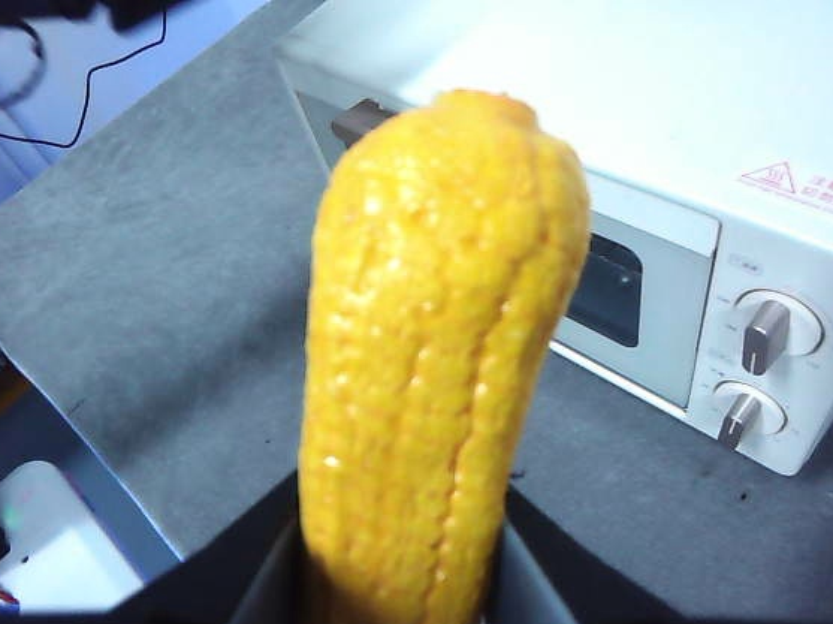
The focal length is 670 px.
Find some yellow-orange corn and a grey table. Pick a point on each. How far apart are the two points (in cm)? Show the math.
Yellow-orange corn: at (437, 373), depth ~ 8.6 cm
Grey table: at (159, 283), depth ~ 63.5 cm
Offset across the image ~ 23.8 cm
Depth offset = 63.5 - 8.6 = 54.9 cm
Total distance = sqrt(offset across the image**2 + depth offset**2) = sqrt(23.8**2 + 54.9**2) = 59.8 cm
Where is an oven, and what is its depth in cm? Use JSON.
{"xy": [684, 92], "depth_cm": 31.1}
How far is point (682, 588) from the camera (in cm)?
38.5
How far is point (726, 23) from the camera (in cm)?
33.0
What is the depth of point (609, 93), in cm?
32.3
